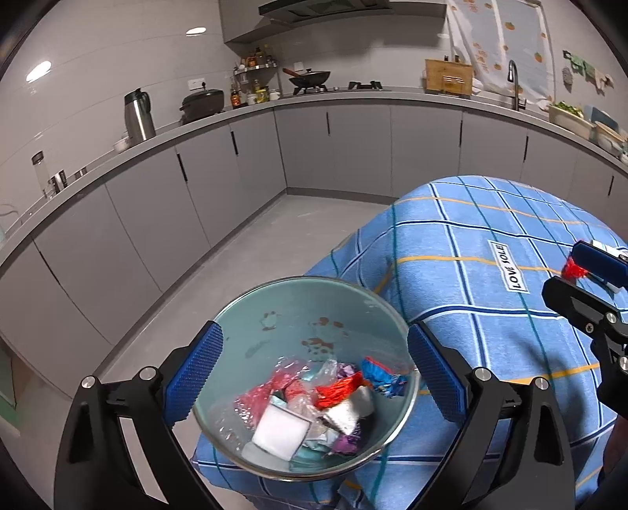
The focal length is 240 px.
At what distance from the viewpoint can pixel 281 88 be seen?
184.7 centimetres

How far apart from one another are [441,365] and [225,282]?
48.77 inches

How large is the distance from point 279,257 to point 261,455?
115.3 centimetres

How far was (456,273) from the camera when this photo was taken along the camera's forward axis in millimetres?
235

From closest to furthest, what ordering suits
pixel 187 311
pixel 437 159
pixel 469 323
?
1. pixel 469 323
2. pixel 187 311
3. pixel 437 159

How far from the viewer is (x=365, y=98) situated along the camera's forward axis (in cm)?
119.3

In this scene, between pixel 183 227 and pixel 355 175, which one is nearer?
pixel 183 227

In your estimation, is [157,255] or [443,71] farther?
[443,71]

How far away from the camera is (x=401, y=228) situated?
0.322 meters

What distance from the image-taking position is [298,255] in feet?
4.316

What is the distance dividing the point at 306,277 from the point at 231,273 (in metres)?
1.060

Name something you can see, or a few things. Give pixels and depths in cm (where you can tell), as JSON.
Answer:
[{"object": "checked tablecloth", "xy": [463, 283], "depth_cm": 22.2}, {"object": "round glass bowl", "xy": [275, 298]}]

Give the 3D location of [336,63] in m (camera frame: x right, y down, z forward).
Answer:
(0.185, -1.603, 1.516)

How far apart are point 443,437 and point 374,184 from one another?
5.178 feet

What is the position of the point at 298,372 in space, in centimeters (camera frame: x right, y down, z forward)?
(-2.3, 15.8, 30.8)

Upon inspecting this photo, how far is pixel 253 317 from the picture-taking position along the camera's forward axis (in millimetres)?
294

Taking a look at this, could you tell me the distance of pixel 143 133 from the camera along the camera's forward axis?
0.768 m

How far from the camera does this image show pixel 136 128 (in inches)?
28.94
